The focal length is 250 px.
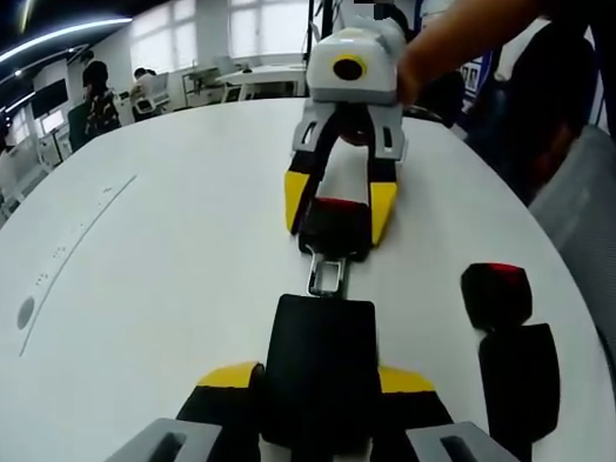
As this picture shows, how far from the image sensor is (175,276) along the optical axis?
169 millimetres

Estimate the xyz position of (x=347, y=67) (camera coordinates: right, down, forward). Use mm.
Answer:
(30, -131, 166)

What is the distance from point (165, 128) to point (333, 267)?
0.573 meters

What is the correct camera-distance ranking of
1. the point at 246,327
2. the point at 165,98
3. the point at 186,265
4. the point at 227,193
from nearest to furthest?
the point at 246,327 → the point at 186,265 → the point at 227,193 → the point at 165,98

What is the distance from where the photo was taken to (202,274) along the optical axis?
0.171 metres

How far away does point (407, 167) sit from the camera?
11.86 inches

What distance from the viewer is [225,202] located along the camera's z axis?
9.44 inches

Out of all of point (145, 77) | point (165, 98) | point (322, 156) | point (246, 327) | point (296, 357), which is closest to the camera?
point (296, 357)

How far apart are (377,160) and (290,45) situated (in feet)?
12.785

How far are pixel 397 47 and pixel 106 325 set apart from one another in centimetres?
32.0

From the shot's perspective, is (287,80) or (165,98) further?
(165,98)

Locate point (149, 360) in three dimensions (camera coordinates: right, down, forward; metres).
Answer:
(-0.101, 0.078, 0.118)

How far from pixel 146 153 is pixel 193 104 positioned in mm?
3950

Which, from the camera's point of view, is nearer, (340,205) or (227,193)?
(340,205)

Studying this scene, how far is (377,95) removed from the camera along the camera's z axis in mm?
187

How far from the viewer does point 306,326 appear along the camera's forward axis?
0.103 metres

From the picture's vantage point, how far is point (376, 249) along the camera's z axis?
0.189 meters

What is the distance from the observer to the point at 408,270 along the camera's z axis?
0.566 ft

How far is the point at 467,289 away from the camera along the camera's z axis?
0.470ft

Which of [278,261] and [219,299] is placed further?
[278,261]

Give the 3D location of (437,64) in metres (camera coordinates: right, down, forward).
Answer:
(0.151, -0.204, 0.219)

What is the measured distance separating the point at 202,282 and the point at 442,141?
0.457 meters

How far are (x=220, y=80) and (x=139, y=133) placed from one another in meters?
1.429
